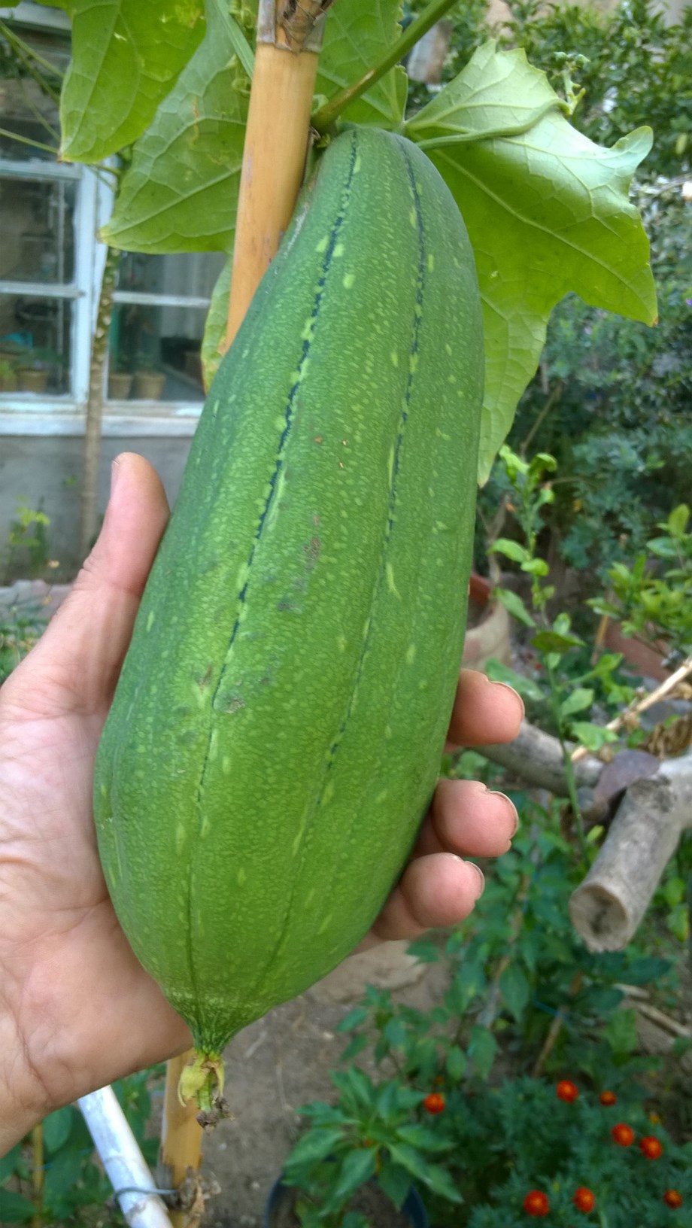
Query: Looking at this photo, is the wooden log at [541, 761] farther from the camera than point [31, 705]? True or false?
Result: true
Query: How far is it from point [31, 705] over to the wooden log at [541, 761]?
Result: about 366 mm
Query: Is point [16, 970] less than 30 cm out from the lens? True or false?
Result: false
